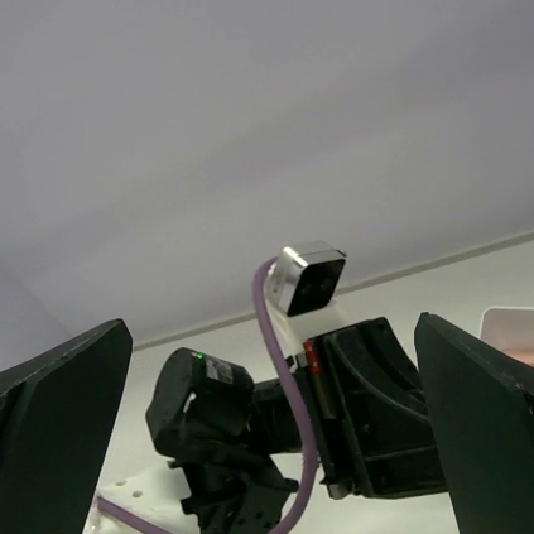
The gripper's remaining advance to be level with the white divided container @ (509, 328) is 0.151 m.
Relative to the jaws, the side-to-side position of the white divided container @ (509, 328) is 0.197 m to the right.
